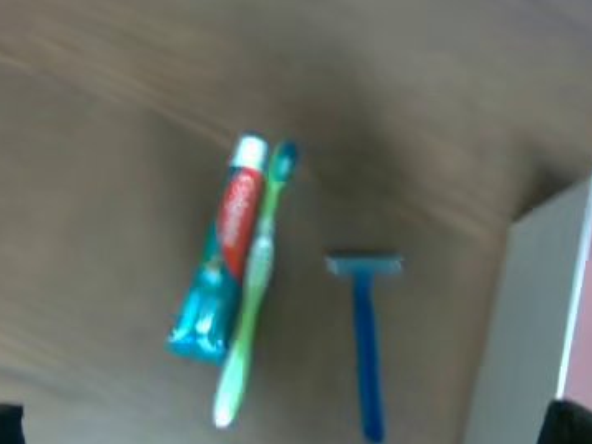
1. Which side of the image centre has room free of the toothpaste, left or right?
right
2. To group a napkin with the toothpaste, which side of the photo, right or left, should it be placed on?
left
